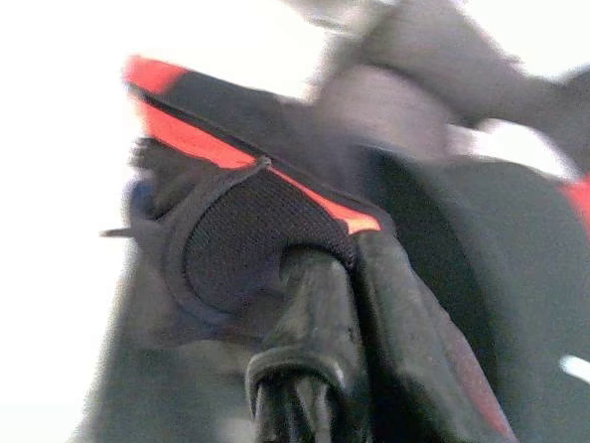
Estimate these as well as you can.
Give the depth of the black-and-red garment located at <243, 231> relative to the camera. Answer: 98 millimetres
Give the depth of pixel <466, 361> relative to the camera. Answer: 61 millimetres
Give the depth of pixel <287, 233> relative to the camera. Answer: 90 millimetres
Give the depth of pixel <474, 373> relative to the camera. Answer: 60 millimetres
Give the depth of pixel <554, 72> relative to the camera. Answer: 994 millimetres
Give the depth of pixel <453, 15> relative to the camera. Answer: 835 millimetres
